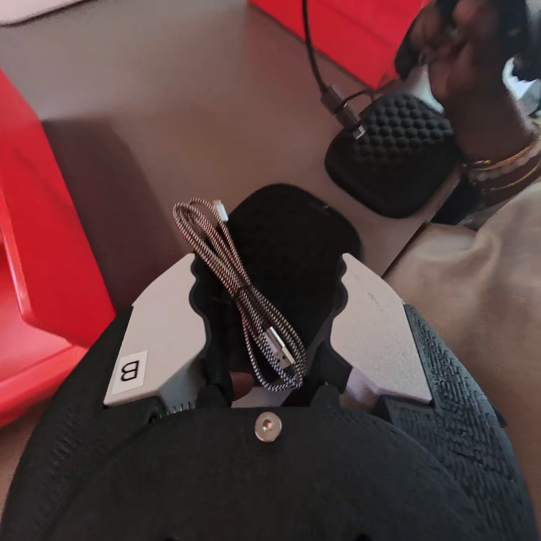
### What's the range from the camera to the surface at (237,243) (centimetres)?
20

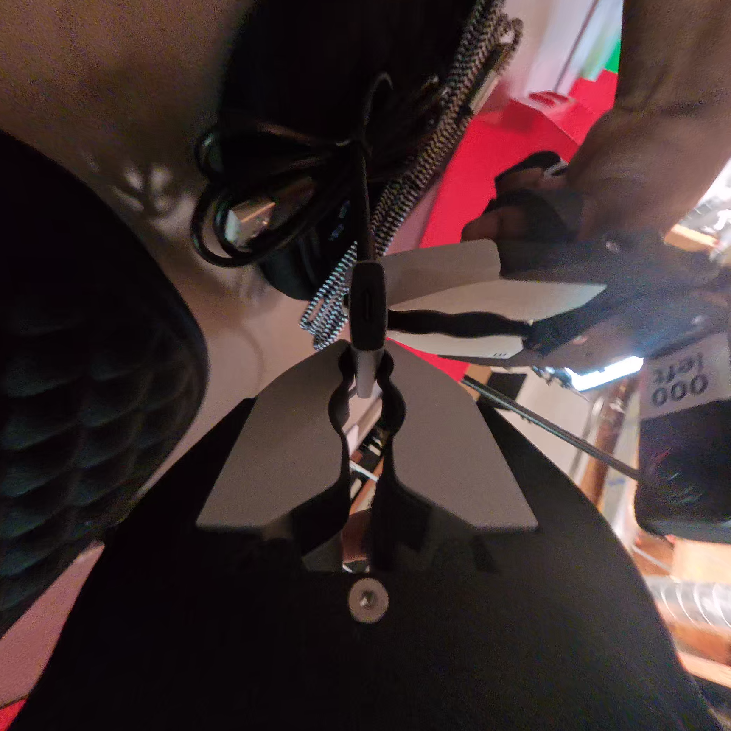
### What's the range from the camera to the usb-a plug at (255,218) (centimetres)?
10

